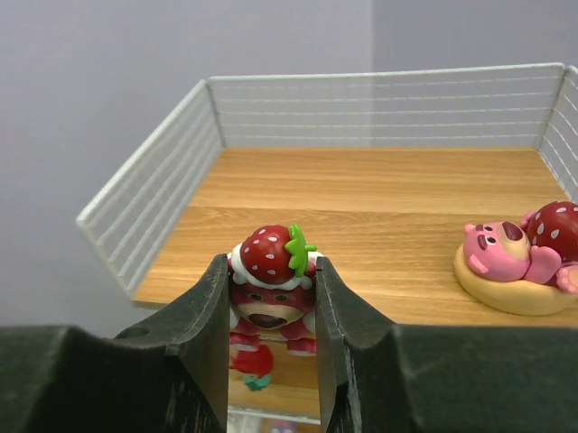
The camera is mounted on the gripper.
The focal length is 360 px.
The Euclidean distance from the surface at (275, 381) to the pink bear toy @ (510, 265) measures 24.7cm.
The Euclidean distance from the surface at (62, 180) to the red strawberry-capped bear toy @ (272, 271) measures 45.8cm.
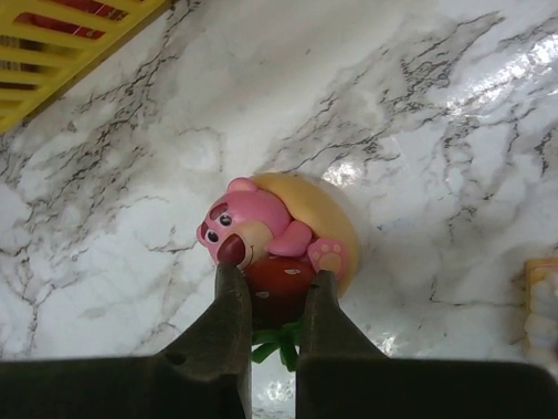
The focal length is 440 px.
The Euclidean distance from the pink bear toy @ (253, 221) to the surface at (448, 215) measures 7.6cm.
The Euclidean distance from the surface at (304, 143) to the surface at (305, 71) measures 3.0cm.
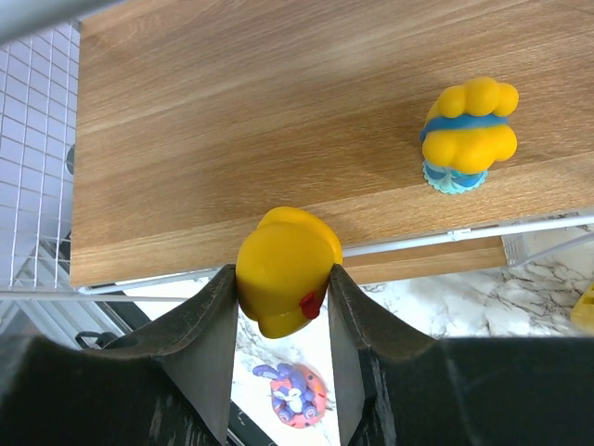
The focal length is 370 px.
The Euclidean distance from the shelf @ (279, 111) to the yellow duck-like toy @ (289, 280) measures 10.4cm.
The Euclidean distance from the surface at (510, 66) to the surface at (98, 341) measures 53.2cm.
